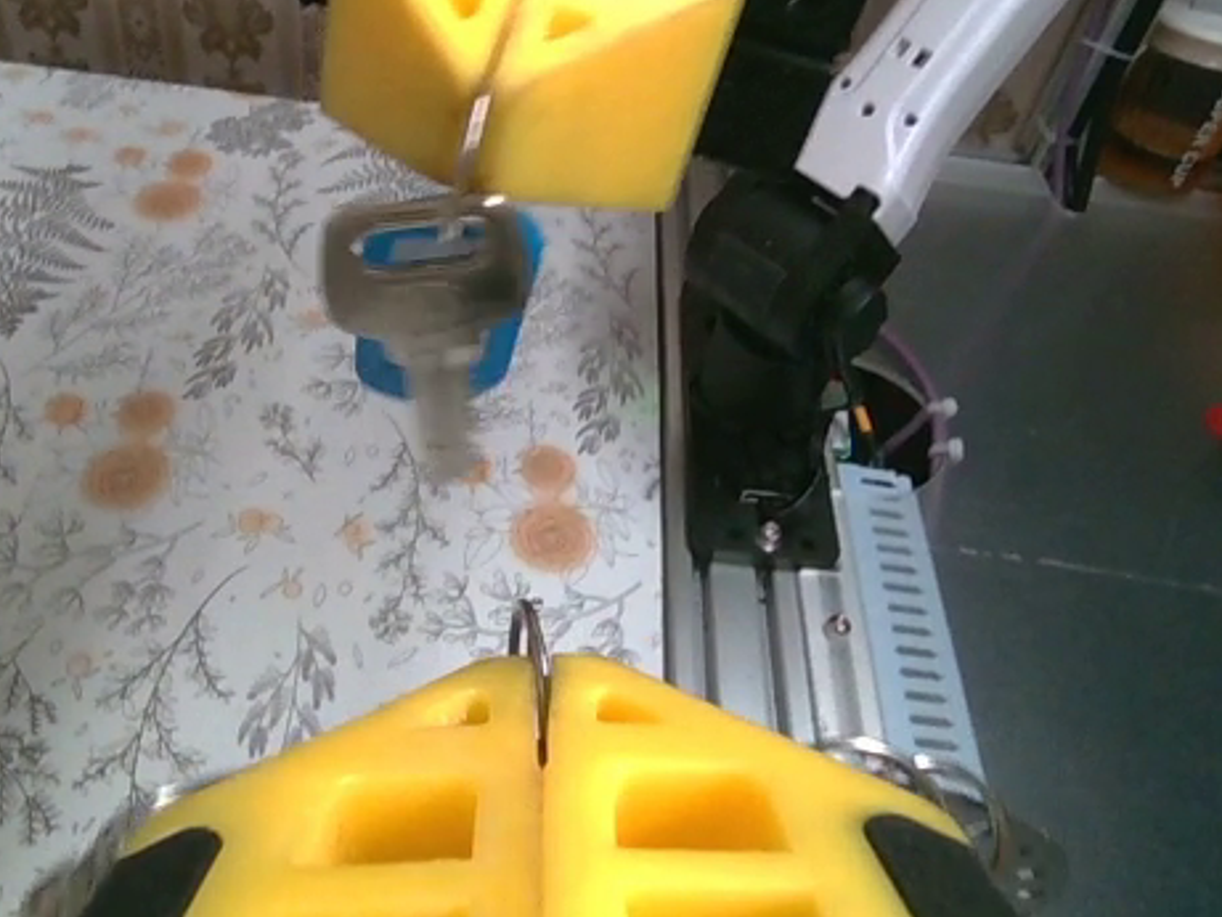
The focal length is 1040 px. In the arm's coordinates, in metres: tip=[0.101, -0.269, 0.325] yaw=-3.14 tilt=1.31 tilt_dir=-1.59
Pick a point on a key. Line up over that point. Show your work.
Key: at (436, 290)
Spot straight below the gripper: below the picture
Offset right in the picture ≈ -0.013 m
Offset up in the picture ≈ 0.045 m
Picture right, in the arm's axes = (cos(yaw), sin(yaw)) = (cos(-3.14), sin(-3.14)) = (-1.000, -0.002)
Picture up, in the arm's axes = (-sin(yaw), cos(yaw)) = (0.002, -1.000)
Move = offset right * picture right + offset up * picture up = -0.013 * (-1.000, -0.002) + 0.045 * (0.002, -1.000) = (0.013, -0.045) m
Goal = tip + move = (0.101, -0.269) + (0.013, -0.045) = (0.114, -0.314) m
Distance to move = sqrt(0.013^2 + (-0.045)^2) = 0.047 m
Lined up before the move (within 0.02 m)? 0.047 >= 0.02, so no
